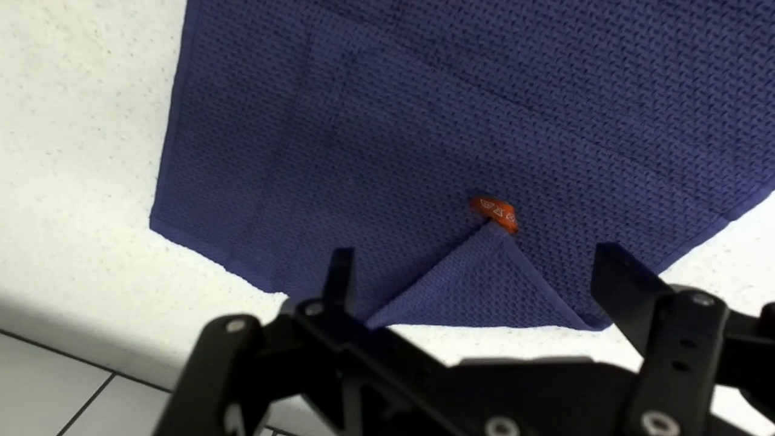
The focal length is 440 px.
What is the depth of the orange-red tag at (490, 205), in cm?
29.3
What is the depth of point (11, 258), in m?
0.447
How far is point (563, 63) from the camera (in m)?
0.230
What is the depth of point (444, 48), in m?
0.239
